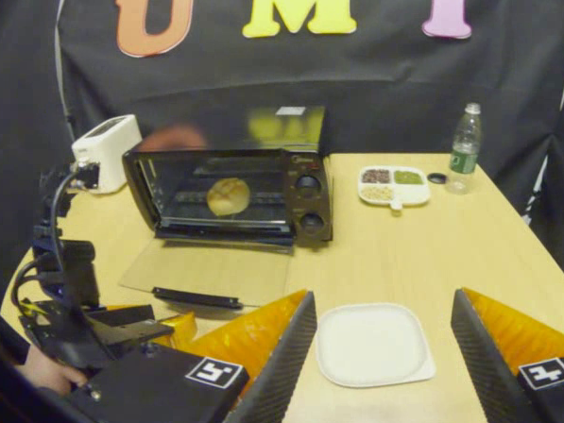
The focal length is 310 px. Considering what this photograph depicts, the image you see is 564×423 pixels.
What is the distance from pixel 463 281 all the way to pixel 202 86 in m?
0.915

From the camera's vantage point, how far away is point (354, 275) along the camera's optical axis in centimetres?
43.9

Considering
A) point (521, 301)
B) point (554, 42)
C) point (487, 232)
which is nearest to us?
point (521, 301)

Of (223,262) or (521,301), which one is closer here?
(521,301)

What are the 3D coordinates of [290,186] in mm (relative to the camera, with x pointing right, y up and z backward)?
(12, 40, -435)

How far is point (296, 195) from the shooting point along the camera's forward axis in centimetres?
44.2

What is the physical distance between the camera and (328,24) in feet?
2.402

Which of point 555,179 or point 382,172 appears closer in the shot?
point 382,172

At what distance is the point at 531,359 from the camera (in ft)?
0.204

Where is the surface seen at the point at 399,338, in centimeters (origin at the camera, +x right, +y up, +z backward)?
(13.2, -18.6, -33.0)

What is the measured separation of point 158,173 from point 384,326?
461mm

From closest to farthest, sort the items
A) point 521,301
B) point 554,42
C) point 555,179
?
point 521,301 → point 554,42 → point 555,179

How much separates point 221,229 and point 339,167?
34.4 centimetres

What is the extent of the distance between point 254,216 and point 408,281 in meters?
0.275

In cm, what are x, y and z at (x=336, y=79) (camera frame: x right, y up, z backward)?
(14.4, 44.7, -82.0)

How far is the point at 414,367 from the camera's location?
0.289m

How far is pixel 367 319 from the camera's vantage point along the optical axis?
367mm

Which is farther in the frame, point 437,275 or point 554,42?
point 554,42

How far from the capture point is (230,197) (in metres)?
0.518

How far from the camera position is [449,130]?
82.7cm

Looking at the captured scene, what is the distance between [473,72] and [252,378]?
1016 millimetres

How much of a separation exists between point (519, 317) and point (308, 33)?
932 mm

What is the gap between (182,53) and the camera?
0.793m
